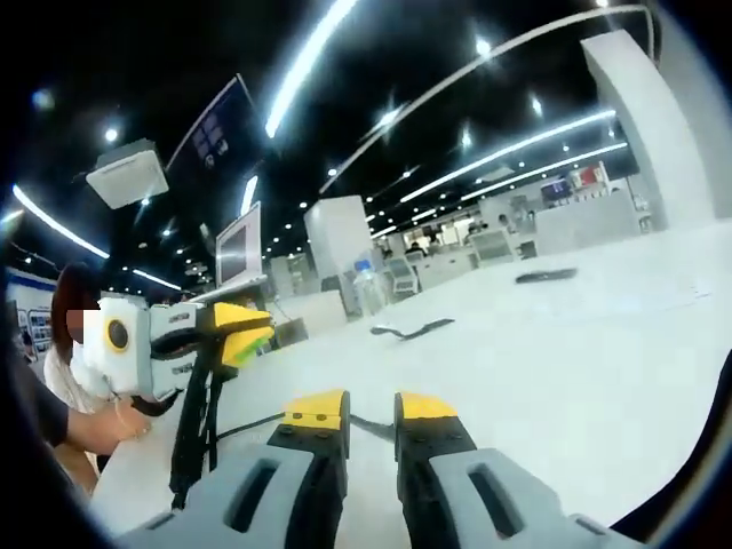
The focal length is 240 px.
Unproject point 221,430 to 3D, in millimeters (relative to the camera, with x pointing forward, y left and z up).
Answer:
(182, 174, -171)

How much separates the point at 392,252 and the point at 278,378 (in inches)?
189.83

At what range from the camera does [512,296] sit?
1.345 ft

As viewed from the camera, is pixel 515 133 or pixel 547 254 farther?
pixel 515 133

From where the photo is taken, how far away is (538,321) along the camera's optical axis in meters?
0.262

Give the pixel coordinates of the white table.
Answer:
(595, 344)

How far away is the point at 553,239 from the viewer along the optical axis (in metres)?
0.764

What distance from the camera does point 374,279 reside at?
18.72 inches

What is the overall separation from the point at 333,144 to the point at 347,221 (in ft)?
6.038

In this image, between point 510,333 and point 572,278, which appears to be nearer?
point 510,333

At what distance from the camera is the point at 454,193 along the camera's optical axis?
5.140m

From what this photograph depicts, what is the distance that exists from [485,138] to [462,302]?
464.0 centimetres

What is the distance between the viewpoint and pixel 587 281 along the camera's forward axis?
31.7 centimetres

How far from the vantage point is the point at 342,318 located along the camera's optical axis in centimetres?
214.3

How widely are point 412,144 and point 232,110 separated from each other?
3.909 metres

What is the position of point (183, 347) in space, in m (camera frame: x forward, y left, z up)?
(0.147, 0.164, -0.060)

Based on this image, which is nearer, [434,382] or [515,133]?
[434,382]

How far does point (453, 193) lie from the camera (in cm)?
514.1
